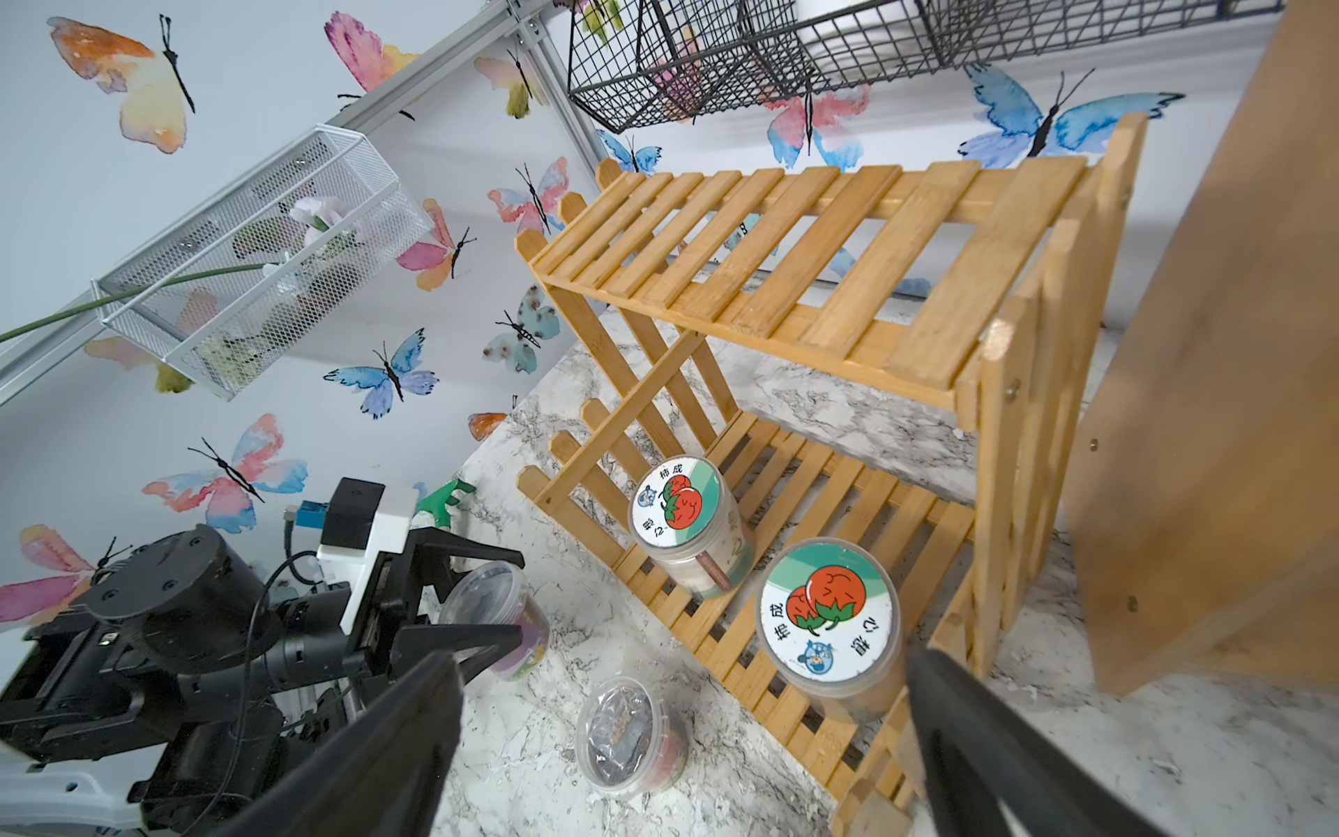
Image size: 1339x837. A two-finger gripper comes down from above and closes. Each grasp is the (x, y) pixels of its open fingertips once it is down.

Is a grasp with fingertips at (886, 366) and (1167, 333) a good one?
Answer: Yes

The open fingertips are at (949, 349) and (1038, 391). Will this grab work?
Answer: Yes

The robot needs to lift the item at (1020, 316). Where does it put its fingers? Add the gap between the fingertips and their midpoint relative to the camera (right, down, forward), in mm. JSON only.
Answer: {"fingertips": [[952, 335], [1075, 363]], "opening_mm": 29, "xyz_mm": [89, -16, 124]}

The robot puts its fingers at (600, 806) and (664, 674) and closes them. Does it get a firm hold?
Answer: Yes

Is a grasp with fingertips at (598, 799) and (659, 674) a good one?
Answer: Yes

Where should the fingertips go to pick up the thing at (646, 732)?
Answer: [[614, 818], [656, 674]]

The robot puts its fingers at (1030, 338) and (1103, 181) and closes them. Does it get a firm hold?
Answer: No

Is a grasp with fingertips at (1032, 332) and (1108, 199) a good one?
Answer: No

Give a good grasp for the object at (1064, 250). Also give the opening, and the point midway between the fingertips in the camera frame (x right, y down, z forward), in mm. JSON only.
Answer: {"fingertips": [[1003, 248], [1134, 257]], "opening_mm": 31, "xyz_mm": [112, -44, 134]}

